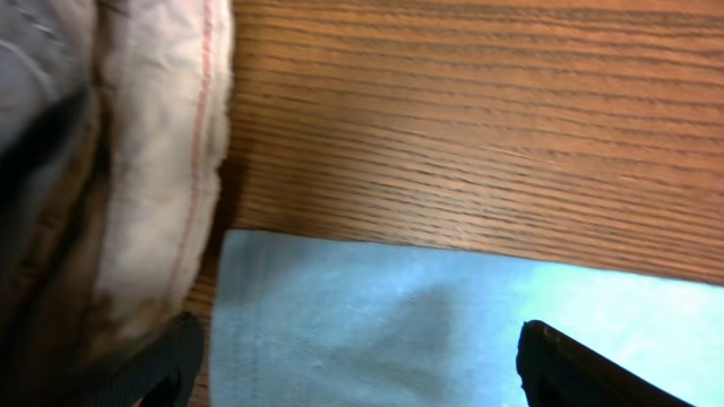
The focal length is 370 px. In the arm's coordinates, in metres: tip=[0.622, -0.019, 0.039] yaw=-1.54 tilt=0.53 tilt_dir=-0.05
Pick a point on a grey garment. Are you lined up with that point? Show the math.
Grey garment: at (360, 323)
Going straight down, the gripper lands at: (355, 304)
Offset right in the picture ≈ 0.002 m
Offset up in the picture ≈ -0.007 m
Picture right, in the arm's axes = (cos(yaw), sin(yaw)) = (cos(-1.54), sin(-1.54)) = (0.031, -1.000)
Picture up, in the arm's axes = (-sin(yaw), cos(yaw)) = (1.000, 0.031)
Move = offset right × picture right + offset up × picture up = 0.002 × (0.031, -1.000) + (-0.007) × (1.000, 0.031) = (-0.007, -0.002) m
Goal = tip + move = (0.622, -0.019) + (-0.007, -0.002) = (0.615, -0.021) m
Distance to move = √((-0.007)² + (-0.002)²) = 0.007 m
Lined up (within 0.02 m)? 0.007 < 0.02, so yes
